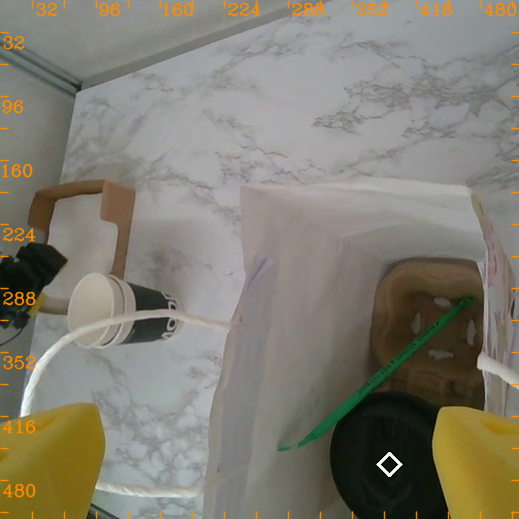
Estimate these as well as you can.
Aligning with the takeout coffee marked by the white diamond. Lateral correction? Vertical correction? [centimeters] Right 7.8 centimetres, down 16.3 centimetres.
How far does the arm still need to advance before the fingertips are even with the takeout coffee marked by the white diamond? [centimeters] 12.7 centimetres.
